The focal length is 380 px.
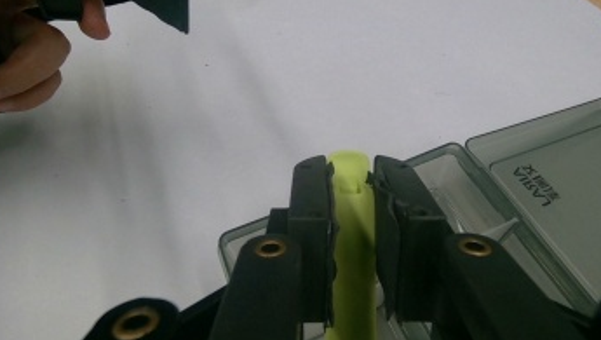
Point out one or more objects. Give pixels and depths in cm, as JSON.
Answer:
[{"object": "yellow-green strip", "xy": [351, 243], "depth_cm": 8.7}]

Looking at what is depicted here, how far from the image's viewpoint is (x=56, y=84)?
22.8 cm

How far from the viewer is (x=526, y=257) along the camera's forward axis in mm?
171

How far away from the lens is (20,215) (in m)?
0.234

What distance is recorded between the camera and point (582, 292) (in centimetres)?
15.2

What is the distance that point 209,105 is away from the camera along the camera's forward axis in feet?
0.898

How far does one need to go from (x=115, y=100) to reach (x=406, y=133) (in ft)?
0.691

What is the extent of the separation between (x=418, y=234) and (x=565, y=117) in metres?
0.218

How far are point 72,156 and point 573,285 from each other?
0.955ft

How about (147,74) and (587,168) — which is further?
(147,74)

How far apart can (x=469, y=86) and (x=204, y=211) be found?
203 millimetres

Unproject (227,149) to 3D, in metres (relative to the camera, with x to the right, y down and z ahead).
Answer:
(-0.048, -0.014, 0.251)

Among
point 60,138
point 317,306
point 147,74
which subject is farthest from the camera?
point 147,74

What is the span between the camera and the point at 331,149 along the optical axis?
0.808ft

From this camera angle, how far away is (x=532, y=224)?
0.165 meters

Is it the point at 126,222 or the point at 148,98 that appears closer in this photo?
the point at 126,222

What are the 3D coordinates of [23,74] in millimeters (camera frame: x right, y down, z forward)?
(-146, -51, 204)

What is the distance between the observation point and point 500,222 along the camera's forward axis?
0.594ft
